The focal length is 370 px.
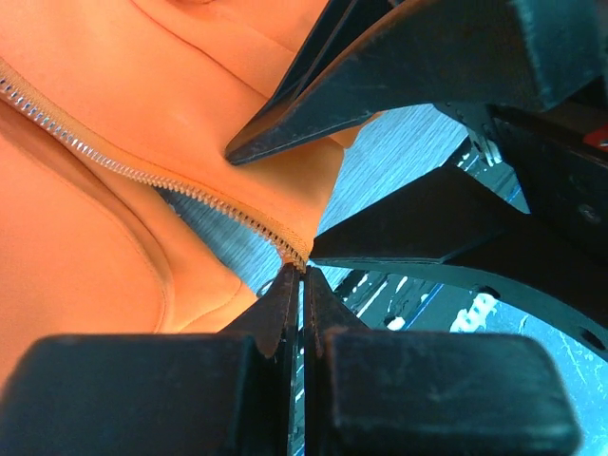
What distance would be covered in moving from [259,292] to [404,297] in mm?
115

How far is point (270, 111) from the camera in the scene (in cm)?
13.4

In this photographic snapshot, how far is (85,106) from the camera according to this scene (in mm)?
140

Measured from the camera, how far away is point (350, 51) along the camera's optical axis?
0.084 meters

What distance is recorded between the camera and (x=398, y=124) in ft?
0.806

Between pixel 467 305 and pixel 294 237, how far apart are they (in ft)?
0.753

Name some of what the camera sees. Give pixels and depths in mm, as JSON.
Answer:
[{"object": "zipper", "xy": [114, 166], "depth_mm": 142}]

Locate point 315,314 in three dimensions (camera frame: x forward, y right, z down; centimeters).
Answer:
(9.1, 0.3, 2.1)

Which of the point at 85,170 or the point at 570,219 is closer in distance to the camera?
the point at 570,219

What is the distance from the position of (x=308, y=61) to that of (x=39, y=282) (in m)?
0.149

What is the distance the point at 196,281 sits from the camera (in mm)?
199

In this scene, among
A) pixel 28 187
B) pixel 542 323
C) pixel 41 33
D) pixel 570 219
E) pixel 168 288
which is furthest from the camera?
pixel 542 323

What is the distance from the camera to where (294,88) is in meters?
0.134

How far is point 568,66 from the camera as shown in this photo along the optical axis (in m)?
0.053

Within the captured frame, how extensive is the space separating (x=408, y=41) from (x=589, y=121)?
47mm

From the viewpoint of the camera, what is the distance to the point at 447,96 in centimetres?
7.3

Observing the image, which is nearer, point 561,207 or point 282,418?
point 282,418

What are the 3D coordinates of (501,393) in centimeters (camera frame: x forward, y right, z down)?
(3.1, 1.6, 1.4)
